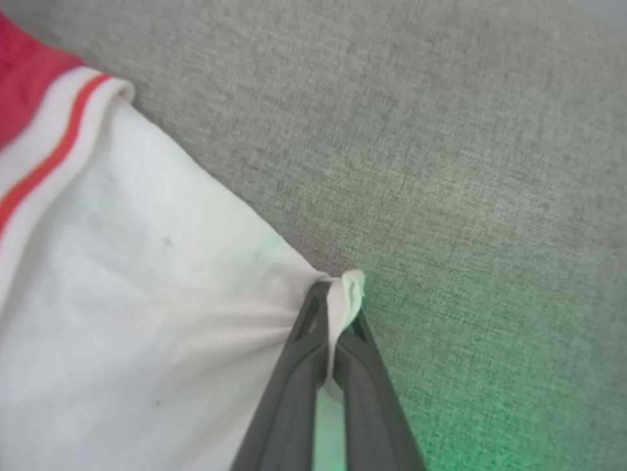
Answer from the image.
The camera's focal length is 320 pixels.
Tell me how far into the scene the spot at pixel <273, 100> sits, measured from the camera.
A. 5.8 centimeters B. 16.3 centimeters C. 9.7 centimeters
C.
I need to know if the spot at pixel <290, 167> is closer than 15 centimeters to the camera.
A. No B. Yes
B.
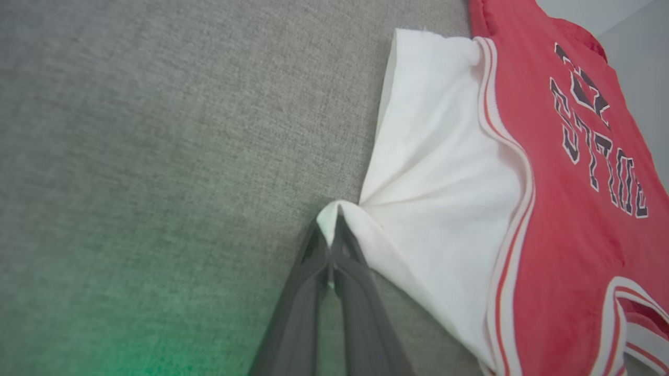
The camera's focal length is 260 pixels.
Tell me how far into the scene the spot at pixel <81, 154> sits, measured from the camera.
A. 3.3 centimeters B. 6.7 centimeters C. 13.5 centimeters
B.
I need to know if the spot at pixel <145, 44> is closer than 20 centimeters to the camera.
A. No B. Yes
B.
